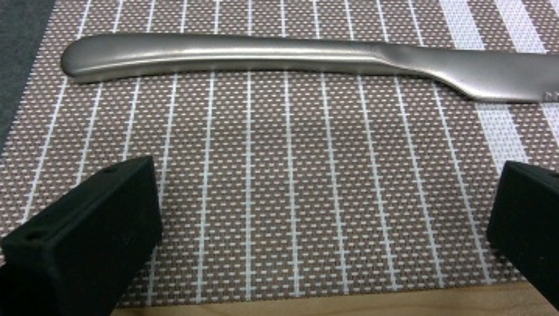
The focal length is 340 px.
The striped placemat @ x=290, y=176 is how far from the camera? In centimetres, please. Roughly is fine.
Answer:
Approximately 10 cm.
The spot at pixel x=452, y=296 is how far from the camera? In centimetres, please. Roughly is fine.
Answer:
Approximately 9 cm.
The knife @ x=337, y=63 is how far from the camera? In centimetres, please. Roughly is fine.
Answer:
Approximately 11 cm.
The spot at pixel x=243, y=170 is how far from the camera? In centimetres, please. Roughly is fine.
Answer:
Approximately 10 cm.
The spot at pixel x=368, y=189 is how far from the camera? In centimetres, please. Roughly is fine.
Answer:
Approximately 10 cm.
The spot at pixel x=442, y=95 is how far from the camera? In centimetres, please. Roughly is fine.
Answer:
Approximately 11 cm.
